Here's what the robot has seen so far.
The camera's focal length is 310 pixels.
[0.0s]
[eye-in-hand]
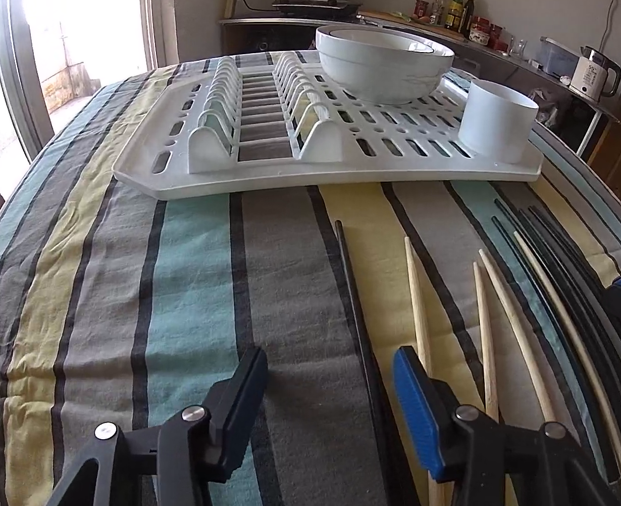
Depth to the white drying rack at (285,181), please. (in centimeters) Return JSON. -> {"estimate_cm": 19}
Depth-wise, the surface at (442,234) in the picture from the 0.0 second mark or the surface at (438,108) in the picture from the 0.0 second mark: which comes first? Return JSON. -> {"estimate": "surface at (442,234) in the picture from the 0.0 second mark"}
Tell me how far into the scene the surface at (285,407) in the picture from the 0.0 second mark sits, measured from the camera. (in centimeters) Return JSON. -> {"estimate_cm": 11}
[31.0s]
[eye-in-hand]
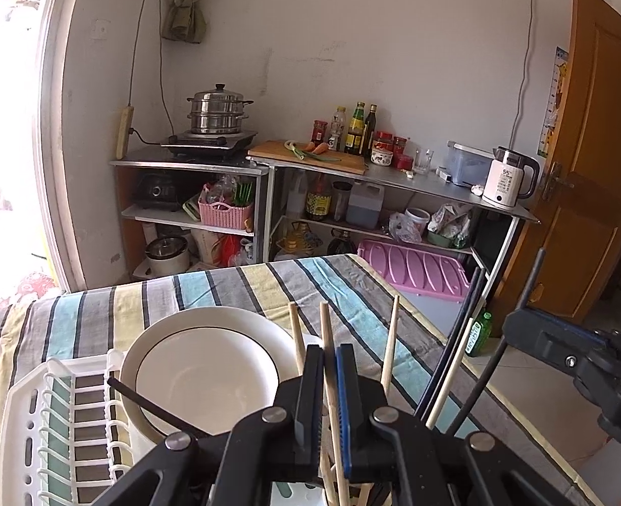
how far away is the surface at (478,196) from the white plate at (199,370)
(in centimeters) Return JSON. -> {"estimate_cm": 126}
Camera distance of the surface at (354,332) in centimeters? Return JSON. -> {"estimate_cm": 40}
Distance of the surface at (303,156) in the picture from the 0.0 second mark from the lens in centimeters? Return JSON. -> {"estimate_cm": 21}
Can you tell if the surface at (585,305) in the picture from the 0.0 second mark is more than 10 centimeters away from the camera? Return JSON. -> {"estimate": true}
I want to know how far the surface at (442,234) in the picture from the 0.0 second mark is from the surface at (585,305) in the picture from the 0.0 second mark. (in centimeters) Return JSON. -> {"estimate_cm": 12}
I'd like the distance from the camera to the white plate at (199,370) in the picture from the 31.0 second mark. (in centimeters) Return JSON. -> {"estimate_cm": 25}
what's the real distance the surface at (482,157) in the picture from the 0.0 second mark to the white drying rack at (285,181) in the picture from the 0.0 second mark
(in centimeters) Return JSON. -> {"estimate_cm": 18}
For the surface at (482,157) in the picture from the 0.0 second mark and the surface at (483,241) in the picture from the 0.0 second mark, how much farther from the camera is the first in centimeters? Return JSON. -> {"estimate_cm": 6}
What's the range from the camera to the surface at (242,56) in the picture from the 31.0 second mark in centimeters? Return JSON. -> {"estimate_cm": 133}
